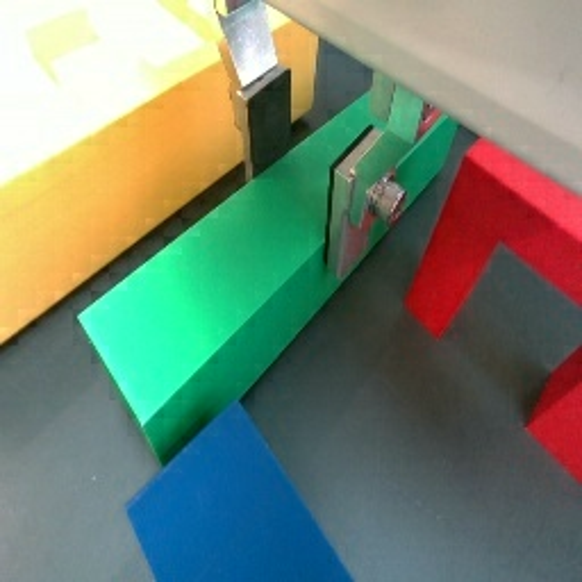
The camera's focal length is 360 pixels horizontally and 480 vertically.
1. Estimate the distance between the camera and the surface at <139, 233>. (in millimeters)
174
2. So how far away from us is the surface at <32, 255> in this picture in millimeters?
139
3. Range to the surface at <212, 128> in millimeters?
178
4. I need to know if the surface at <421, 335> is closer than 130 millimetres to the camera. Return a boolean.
False
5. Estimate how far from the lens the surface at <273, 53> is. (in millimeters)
157
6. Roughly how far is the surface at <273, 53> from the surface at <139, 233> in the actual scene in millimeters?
90
